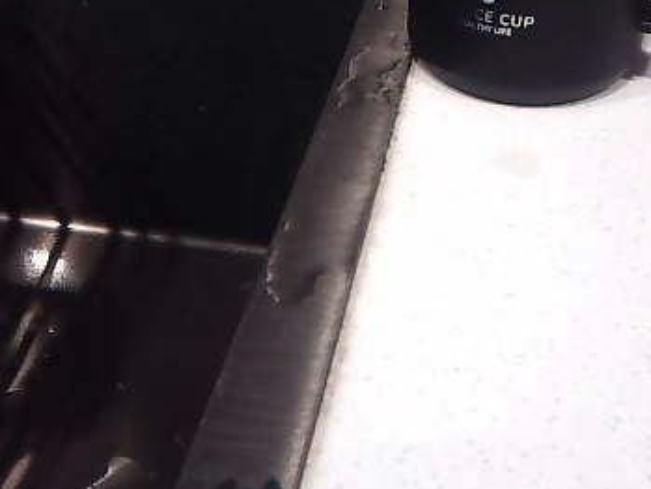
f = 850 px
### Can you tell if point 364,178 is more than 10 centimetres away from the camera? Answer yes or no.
Yes

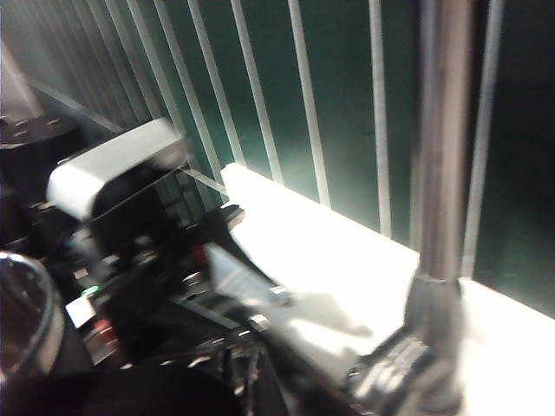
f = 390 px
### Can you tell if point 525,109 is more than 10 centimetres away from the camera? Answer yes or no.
Yes

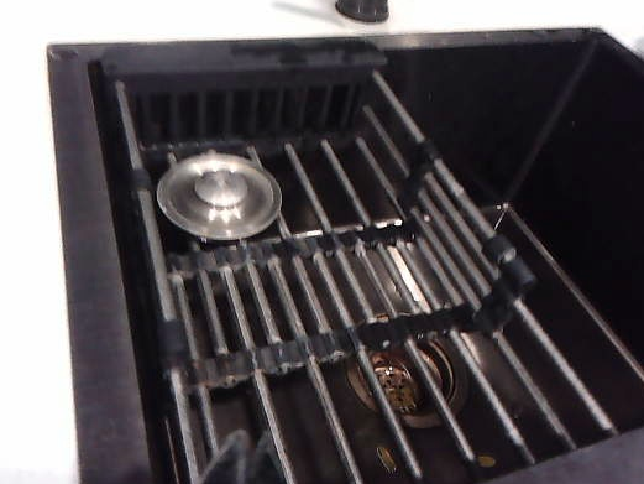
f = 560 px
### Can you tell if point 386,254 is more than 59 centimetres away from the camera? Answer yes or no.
No

